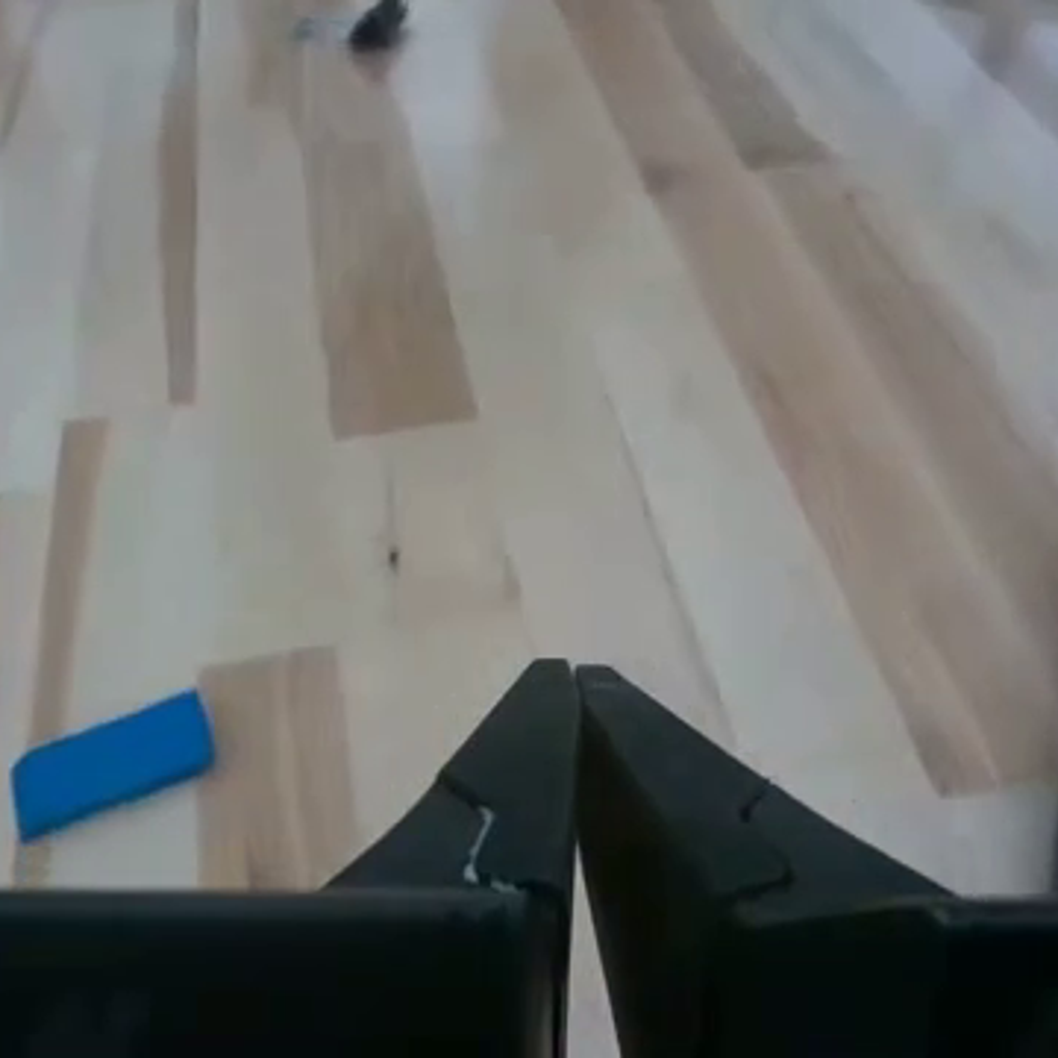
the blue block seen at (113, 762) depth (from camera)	23 cm
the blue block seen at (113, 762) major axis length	5 cm
